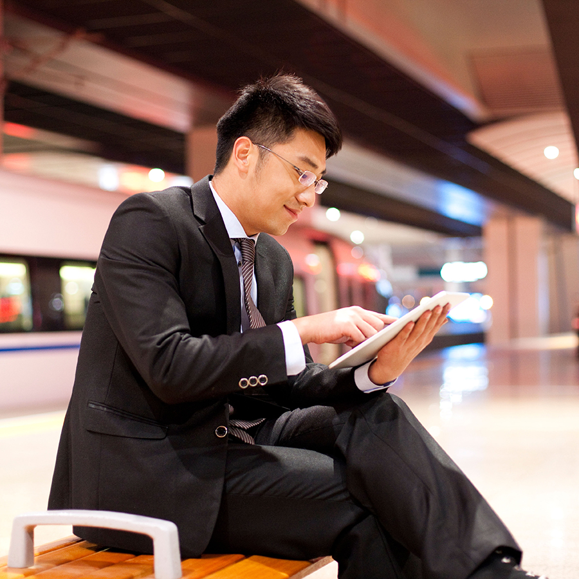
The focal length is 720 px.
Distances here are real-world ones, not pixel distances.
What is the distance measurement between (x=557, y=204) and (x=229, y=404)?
82.6ft

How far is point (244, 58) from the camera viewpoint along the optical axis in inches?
365

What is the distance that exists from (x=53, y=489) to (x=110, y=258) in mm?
649

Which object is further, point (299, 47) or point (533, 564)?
point (299, 47)

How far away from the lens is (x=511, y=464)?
16.5ft

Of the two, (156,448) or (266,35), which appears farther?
(266,35)

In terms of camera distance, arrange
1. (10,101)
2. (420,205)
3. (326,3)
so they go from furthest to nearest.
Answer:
(420,205), (10,101), (326,3)

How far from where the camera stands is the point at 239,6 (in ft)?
25.3

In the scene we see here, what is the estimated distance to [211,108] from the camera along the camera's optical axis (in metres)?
11.5

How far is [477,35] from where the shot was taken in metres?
10.9

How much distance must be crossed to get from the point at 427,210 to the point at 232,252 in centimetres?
2415

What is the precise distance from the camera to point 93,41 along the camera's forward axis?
869 centimetres

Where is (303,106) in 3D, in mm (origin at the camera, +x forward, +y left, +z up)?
(1890, -36, 478)

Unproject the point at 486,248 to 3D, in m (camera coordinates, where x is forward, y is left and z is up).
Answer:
(28.73, -7.83, 1.62)

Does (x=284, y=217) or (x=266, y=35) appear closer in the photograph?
(x=284, y=217)

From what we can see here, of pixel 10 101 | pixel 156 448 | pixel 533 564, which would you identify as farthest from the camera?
pixel 10 101

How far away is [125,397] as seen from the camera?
67.9 inches

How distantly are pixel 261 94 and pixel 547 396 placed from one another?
792cm

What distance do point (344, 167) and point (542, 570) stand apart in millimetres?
14945

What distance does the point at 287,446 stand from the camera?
6.64ft

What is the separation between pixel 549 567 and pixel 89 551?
208 centimetres

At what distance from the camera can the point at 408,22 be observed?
9.79 m

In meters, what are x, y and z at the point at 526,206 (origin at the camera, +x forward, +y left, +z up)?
(24.47, -8.02, 2.82)
